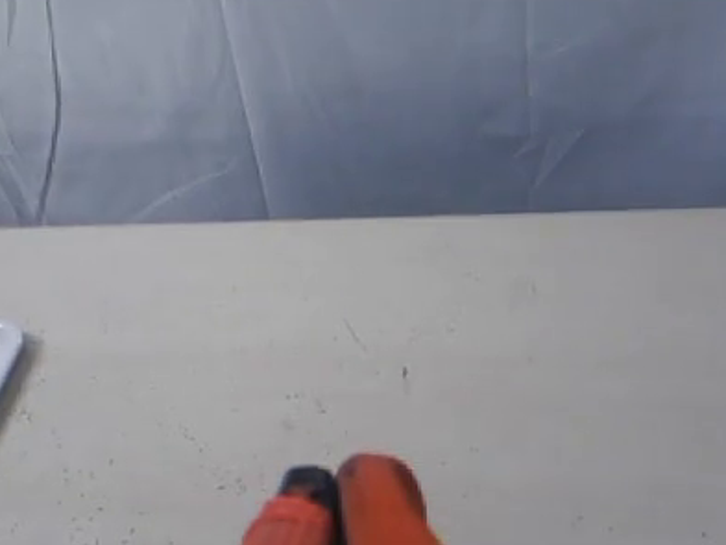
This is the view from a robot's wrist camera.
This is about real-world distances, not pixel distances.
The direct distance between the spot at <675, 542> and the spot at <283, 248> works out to 0.363m.
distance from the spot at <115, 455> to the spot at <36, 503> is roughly 0.052m
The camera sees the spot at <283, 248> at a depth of 0.708m.
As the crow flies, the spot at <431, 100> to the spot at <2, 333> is 0.398m.
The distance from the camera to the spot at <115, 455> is 0.544m.
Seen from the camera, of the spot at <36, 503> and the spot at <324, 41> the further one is the spot at <324, 41>.
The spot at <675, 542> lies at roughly 0.459m from the camera.
